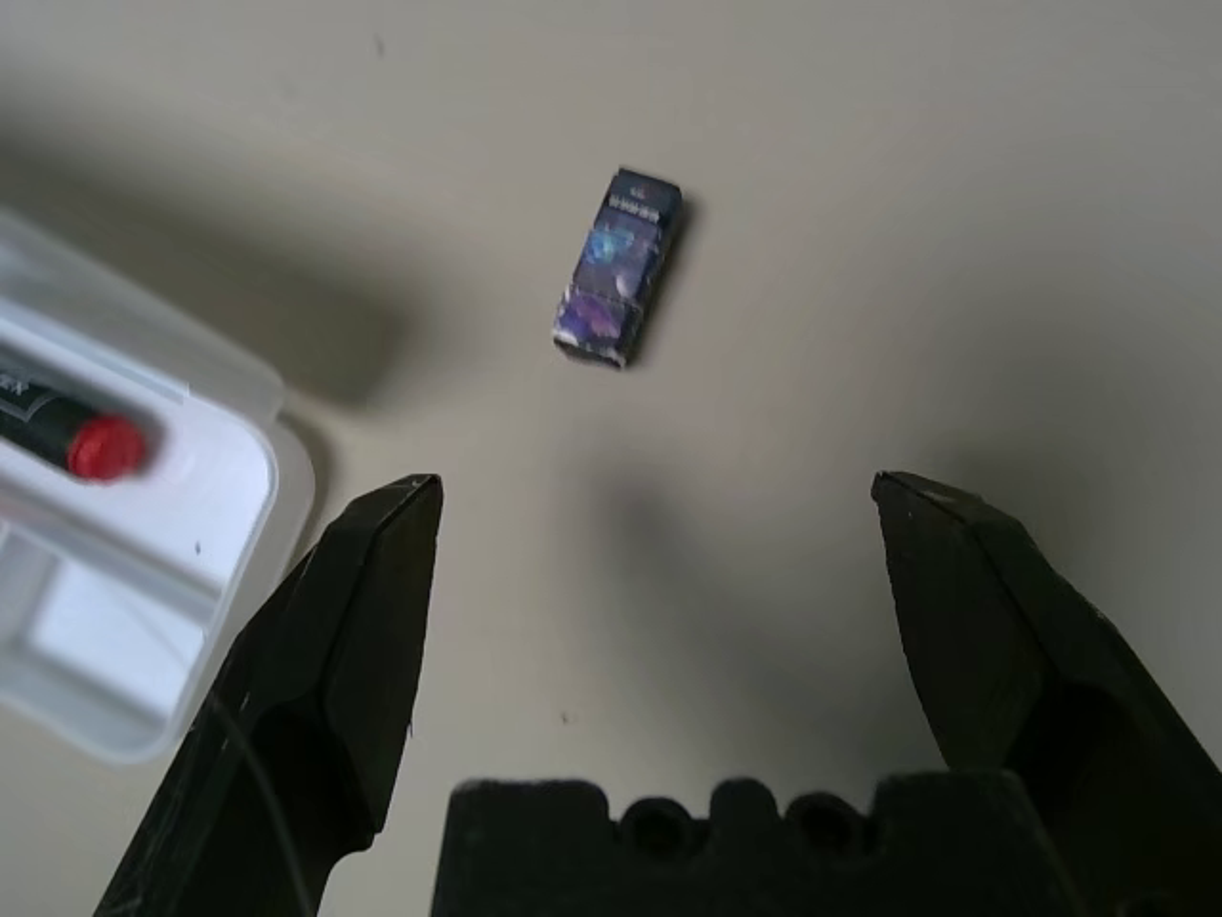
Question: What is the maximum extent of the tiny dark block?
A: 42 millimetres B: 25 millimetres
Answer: A

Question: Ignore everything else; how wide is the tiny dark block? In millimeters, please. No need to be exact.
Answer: 17 millimetres

